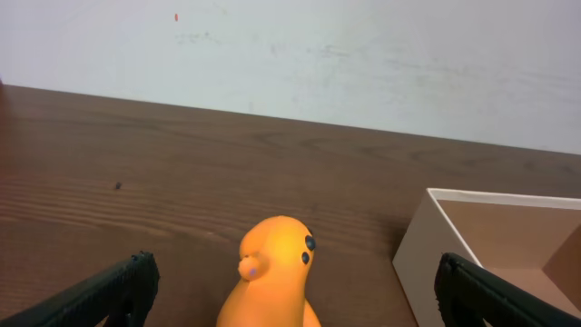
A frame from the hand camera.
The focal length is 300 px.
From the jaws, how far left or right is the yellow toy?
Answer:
Left by 1.6 cm
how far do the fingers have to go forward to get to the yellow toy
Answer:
6.1 cm
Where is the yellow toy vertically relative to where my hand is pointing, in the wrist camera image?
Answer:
Down by 9.4 cm
